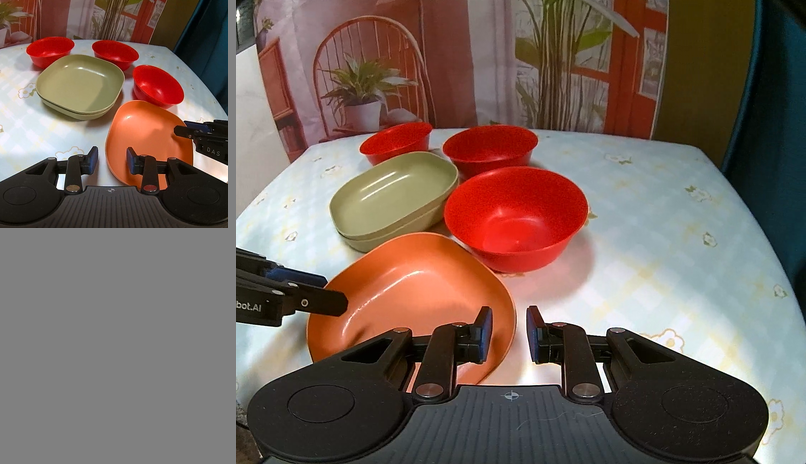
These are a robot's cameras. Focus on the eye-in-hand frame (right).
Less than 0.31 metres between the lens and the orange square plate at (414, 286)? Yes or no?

yes

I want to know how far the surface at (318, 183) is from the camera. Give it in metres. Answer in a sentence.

The surface at (318, 183) appears at a camera distance of 0.382 metres.

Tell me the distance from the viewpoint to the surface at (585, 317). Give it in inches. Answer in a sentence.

Measured from the camera, the surface at (585, 317) is 7.7 inches away.

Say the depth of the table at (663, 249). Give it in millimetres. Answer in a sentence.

The depth of the table at (663, 249) is 239 millimetres.

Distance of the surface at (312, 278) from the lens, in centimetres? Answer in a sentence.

Relative to the camera, the surface at (312, 278) sits at a depth of 18.2 centimetres.

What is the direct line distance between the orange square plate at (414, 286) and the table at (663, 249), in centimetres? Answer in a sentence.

A straight line from the orange square plate at (414, 286) to the table at (663, 249) would be 23.9 centimetres long.

